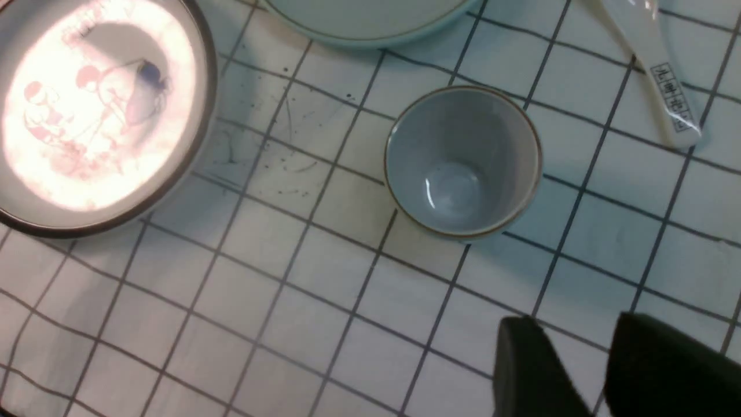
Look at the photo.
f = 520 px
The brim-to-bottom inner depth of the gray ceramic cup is 8 cm.
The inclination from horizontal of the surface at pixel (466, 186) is 5°.
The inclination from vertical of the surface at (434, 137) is 10°.
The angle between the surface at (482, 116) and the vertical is 13°.
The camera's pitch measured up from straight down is 13°.
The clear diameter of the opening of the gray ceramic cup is 7 cm.
